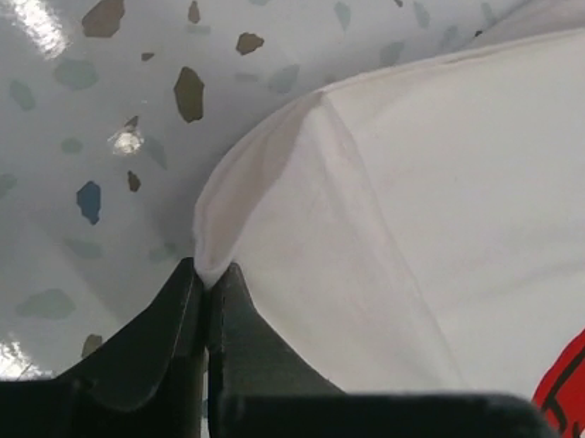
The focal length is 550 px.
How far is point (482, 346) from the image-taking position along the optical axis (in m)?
0.30

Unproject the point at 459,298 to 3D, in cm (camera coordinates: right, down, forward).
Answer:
(8.3, 3.9, 28.6)

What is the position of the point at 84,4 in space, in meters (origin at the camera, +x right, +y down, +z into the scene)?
(-0.074, -0.077, 0.186)

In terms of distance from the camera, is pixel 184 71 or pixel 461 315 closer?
pixel 184 71

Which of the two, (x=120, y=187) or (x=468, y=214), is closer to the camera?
(x=120, y=187)

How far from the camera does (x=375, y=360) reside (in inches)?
8.63

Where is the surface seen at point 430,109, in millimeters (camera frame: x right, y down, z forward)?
(63, -51, 259)

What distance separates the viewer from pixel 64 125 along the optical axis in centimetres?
18.9

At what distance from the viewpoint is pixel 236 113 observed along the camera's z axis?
0.725 feet

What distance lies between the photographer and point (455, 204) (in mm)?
275

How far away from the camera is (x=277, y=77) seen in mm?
227

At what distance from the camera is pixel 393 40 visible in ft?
0.83

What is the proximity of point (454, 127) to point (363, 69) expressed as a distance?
2.15 inches

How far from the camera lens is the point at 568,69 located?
0.985 ft

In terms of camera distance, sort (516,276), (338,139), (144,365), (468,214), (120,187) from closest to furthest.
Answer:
(144,365) → (120,187) → (338,139) → (468,214) → (516,276)

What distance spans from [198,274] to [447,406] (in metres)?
0.10

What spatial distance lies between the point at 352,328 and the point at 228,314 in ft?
0.39

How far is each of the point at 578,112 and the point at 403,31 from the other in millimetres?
121

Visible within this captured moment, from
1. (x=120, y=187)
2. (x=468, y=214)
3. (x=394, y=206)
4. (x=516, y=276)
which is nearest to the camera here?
(x=120, y=187)

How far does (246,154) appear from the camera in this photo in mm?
217

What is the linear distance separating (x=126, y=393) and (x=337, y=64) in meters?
0.20

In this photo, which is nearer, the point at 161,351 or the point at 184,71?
the point at 161,351

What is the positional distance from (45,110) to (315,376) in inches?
6.02
